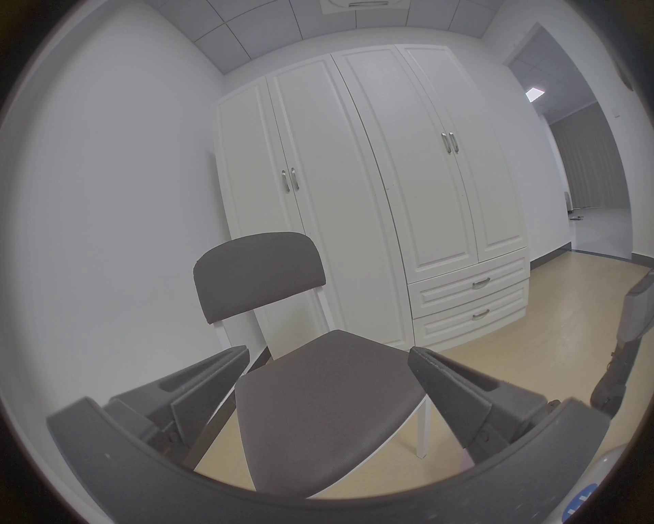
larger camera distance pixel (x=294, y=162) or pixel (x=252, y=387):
Pixel (x=294, y=162).
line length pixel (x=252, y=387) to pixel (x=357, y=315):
58 centimeters.
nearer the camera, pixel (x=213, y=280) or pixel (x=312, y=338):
Pixel (x=213, y=280).
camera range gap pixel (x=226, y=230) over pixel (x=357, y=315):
30 centimeters.
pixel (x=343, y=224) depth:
78 centimeters.
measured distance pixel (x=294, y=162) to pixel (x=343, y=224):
38 centimeters.
